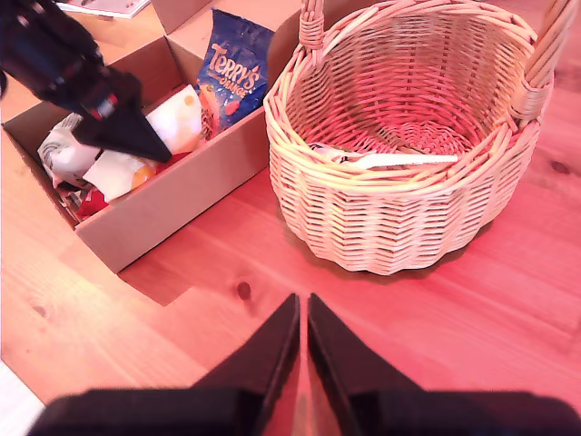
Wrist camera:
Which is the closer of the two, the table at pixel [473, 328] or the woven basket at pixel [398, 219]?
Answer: The woven basket
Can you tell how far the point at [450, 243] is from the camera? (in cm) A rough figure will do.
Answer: 29 cm
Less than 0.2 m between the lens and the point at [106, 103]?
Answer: No
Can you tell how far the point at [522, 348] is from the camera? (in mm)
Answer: 284 mm
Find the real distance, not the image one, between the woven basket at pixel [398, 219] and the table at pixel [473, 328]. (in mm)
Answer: 111 mm
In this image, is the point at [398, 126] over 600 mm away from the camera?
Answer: No
